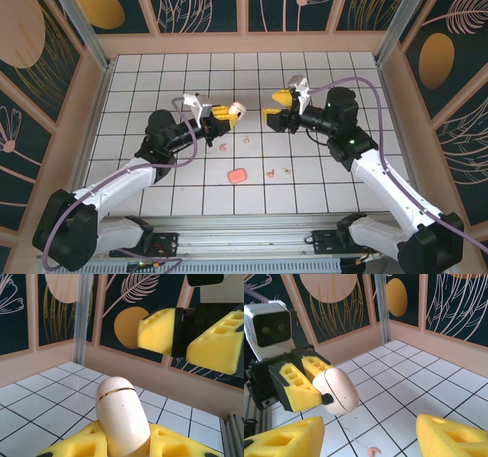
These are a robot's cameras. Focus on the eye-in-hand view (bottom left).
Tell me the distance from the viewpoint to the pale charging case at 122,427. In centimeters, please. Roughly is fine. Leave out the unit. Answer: 7
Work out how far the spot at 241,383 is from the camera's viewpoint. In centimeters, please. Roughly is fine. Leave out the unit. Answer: 64
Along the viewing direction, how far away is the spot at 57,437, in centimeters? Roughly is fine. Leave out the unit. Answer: 43
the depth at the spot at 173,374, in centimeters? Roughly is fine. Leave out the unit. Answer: 73
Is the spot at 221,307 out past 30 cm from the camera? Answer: no
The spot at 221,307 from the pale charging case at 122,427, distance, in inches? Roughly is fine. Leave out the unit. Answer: 7
